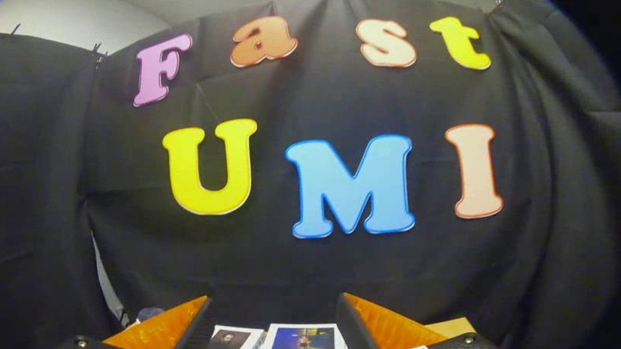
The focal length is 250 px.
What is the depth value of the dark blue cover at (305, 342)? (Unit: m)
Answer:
Approximately 0.489 meters.
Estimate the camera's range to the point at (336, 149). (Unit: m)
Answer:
Estimated at 0.722 meters.
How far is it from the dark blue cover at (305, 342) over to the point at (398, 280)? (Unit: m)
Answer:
approx 0.353 meters
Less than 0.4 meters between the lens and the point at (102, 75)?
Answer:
No.
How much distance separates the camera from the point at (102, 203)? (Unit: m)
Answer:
Its depth is about 0.823 meters.
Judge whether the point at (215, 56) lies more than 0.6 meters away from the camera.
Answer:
Yes.
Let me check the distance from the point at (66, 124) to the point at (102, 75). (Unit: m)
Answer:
Straight line: 0.363 meters.
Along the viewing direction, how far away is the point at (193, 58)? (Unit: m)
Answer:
Close to 0.797 meters.
